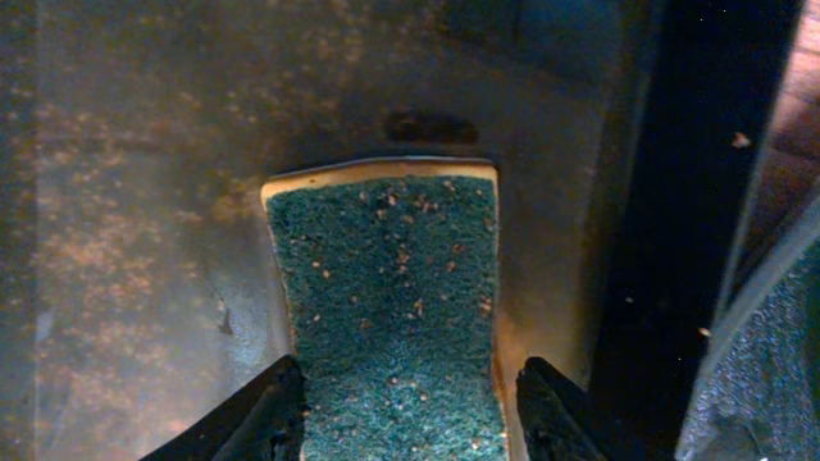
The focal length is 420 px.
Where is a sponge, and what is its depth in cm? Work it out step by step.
Location: (383, 307)
Opposite edges: (294, 325), (491, 316)
Apparent size = sqrt((491 - 294)^2 + (325 - 316)^2) = 197 px
Actual size ≈ 4.2 cm
Depth = focal length * actual size / apparent size = 420 * 4.2 / 197 = 9.0 cm
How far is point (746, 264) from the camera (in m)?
0.11
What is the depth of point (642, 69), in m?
0.11
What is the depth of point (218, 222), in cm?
11.2
